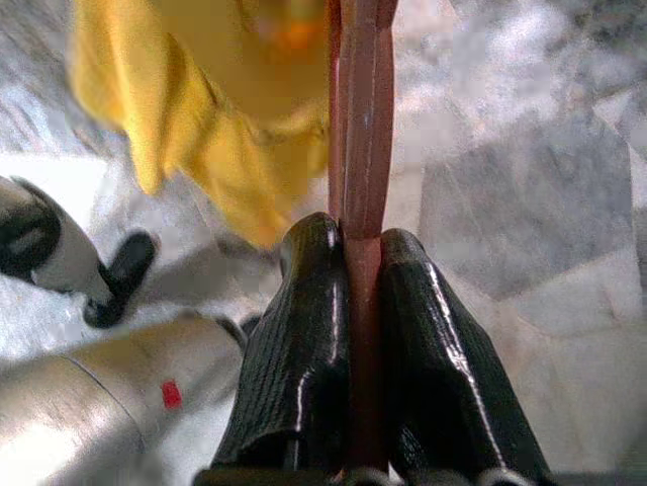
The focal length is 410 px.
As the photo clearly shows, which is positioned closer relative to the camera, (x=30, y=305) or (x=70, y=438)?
(x=70, y=438)

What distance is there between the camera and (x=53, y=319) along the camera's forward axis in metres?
0.697

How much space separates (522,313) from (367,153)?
0.812 m

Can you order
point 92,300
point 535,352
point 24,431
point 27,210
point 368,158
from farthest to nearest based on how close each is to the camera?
point 535,352 > point 92,300 > point 27,210 > point 24,431 > point 368,158

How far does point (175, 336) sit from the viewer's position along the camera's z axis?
29.2 centimetres

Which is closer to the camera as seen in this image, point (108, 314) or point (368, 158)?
point (368, 158)

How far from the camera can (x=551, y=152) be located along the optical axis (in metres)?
0.851

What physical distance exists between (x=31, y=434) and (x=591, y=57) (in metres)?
1.143

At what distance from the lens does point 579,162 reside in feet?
2.796

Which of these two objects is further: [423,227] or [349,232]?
[423,227]

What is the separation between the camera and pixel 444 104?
33.64 inches

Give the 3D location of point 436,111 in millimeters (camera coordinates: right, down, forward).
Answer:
(231, -267, 850)

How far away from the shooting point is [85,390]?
19.6cm

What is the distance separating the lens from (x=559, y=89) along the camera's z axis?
0.885 metres

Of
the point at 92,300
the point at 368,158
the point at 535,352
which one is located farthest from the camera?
the point at 535,352

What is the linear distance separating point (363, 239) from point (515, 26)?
1.047m

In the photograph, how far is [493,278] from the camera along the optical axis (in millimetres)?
786

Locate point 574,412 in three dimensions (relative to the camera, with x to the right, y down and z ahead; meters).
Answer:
(0.468, 0.324, 0.764)

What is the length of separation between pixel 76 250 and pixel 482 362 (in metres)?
0.503

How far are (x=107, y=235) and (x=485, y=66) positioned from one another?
844 millimetres

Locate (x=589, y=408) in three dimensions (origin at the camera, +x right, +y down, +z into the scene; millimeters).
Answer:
(499, 318, 768)

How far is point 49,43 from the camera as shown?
0.817 metres

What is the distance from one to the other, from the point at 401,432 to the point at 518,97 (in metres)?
0.963
